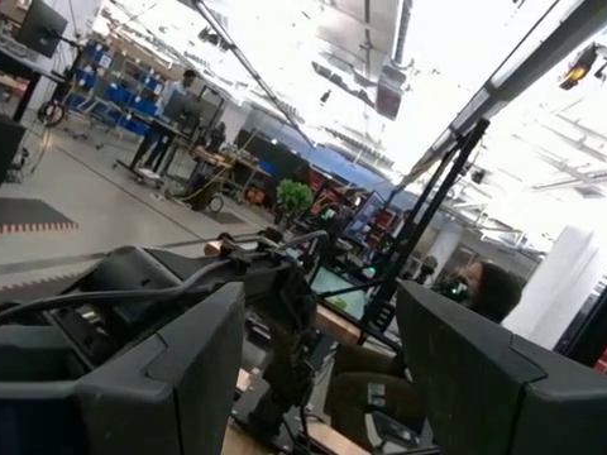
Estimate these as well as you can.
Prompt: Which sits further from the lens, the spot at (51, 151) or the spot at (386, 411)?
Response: the spot at (51, 151)

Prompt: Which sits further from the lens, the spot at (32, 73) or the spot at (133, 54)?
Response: the spot at (133, 54)

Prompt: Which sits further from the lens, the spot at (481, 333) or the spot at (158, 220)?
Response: the spot at (158, 220)

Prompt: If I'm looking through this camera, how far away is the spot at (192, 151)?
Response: 5.44 meters

